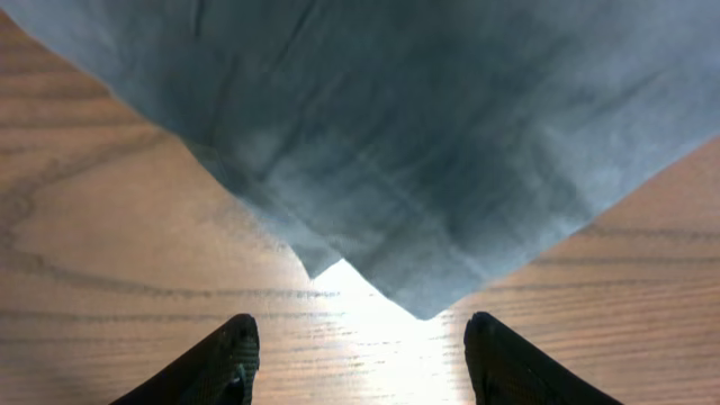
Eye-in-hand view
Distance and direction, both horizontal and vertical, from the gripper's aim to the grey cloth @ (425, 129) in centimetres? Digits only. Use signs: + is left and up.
(-2.2, +4.0)
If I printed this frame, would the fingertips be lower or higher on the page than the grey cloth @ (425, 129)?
lower
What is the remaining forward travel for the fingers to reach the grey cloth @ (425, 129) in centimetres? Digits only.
5.0
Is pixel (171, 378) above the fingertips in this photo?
no
